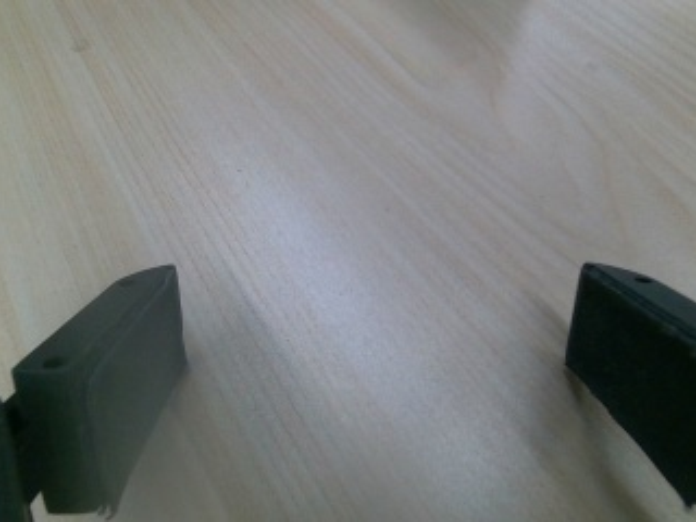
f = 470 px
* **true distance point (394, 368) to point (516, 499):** 33 mm
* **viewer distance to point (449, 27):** 153 mm
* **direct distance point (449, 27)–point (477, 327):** 102 mm
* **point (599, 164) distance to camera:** 126 mm
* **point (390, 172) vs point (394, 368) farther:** point (390, 172)
